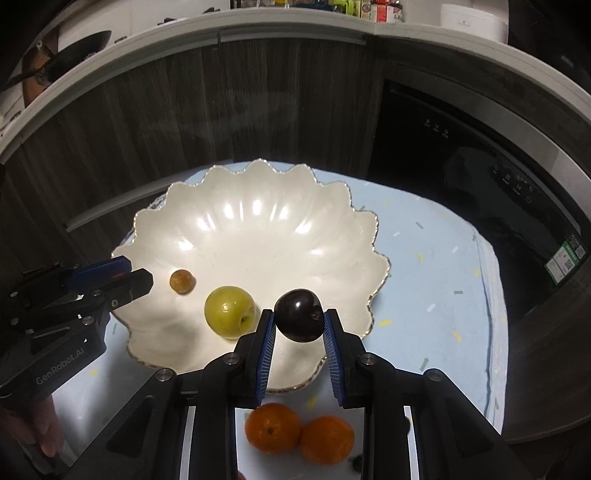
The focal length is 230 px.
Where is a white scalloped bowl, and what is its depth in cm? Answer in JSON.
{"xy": [263, 230], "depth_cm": 29.5}
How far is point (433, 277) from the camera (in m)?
0.25
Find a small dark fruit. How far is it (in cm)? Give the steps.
Position in the image: (298, 310)
Edges: (299, 289), (299, 342)
Size in pixels = 342 - 289 = 53 px
Physical size ≈ 2.8 cm
Depth = focal length · physical size / size in pixels = 230 · 2.8 / 53 = 12.2 cm
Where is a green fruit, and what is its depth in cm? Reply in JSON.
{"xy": [231, 310], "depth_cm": 17.9}
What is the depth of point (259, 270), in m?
0.26
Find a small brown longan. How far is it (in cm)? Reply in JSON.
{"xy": [181, 282], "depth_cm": 22.2}
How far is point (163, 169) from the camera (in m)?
0.47
